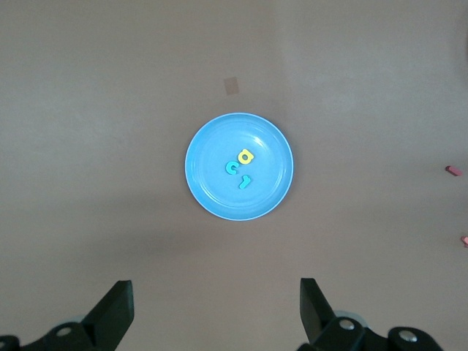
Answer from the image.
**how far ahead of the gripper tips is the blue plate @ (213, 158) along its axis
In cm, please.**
37.7 cm.

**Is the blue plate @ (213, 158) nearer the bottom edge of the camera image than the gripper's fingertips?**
No.

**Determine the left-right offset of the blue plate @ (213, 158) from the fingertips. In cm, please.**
Left 3.4 cm.

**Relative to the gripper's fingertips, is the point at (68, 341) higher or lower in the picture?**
Lower.

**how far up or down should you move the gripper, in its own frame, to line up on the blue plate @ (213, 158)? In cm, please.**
Up 6.8 cm.

